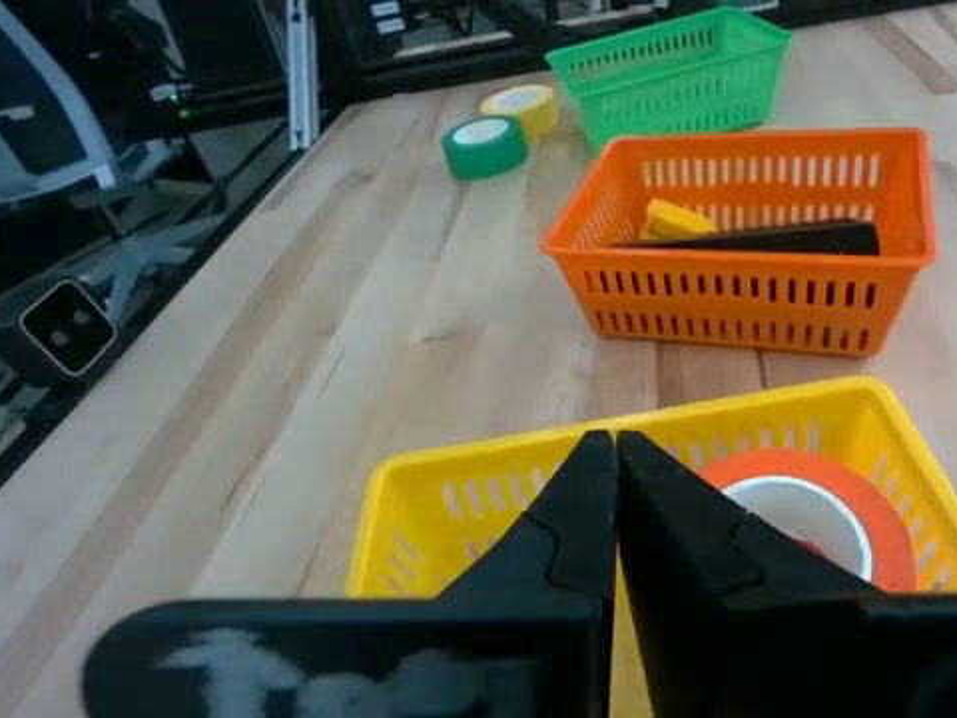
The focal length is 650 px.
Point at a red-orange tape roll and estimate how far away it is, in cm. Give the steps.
Pixel: (796, 507)
Edges: (741, 454), (913, 559)
Size in the image = sqrt((913 - 741)**2 + (559 - 454)**2) = 202 px
Actual size ~ 4.7 cm
Depth = focal length * actual size / size in the image = 650 * 4.7 / 202 = 15.1 cm
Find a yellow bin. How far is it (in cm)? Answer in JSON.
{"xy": [447, 497], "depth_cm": 19.9}
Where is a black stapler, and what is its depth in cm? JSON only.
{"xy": [788, 238], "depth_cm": 28.9}
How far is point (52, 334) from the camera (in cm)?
34.3
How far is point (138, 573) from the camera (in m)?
0.254
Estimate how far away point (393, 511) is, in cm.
19.1
